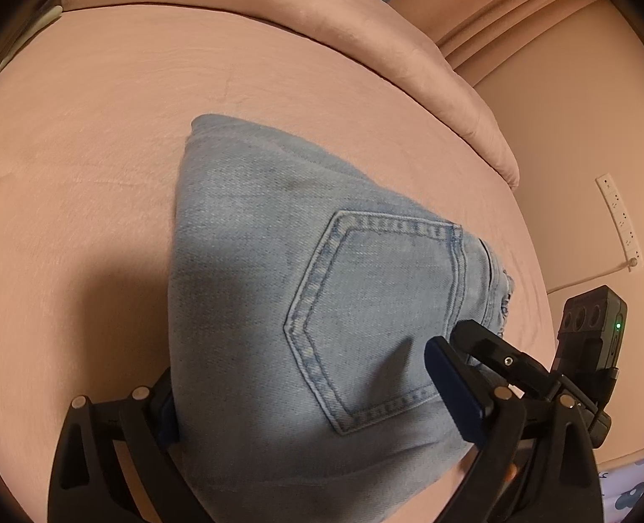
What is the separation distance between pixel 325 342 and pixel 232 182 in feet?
0.263

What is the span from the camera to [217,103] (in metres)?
0.136

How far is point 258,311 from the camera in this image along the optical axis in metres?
0.097

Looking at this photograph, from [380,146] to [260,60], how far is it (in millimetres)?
141

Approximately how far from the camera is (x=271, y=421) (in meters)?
0.085

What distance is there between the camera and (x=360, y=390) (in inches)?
4.34

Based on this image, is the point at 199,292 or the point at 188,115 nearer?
the point at 199,292

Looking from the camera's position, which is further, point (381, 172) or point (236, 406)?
point (381, 172)

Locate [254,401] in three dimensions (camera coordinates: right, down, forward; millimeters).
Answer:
(-26, 52, 85)

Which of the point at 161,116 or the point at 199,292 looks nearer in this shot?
the point at 199,292

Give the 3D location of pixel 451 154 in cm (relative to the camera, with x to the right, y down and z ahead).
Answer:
(21.3, -17.8, 36.6)

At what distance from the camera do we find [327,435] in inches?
3.73

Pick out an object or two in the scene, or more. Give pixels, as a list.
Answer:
- pink bed (95, 168)

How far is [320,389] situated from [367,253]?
0.221 ft

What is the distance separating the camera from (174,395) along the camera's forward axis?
0.071 meters

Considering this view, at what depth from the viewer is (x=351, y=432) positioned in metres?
0.100

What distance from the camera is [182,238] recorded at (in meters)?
0.090

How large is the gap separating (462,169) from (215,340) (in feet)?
1.421
